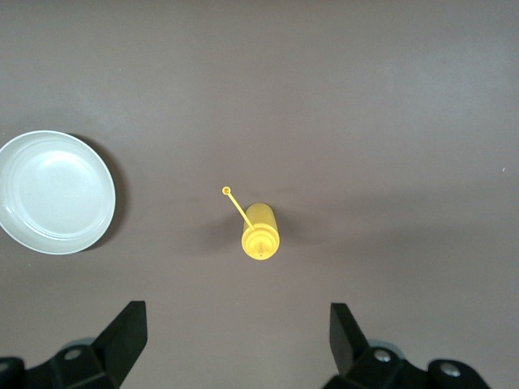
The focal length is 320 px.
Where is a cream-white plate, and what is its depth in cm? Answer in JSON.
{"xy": [57, 182], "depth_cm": 50.6}
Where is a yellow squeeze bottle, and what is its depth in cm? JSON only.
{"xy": [260, 238], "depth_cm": 37.9}
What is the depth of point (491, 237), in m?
0.541
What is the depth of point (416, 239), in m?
0.538
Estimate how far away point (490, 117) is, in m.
0.507
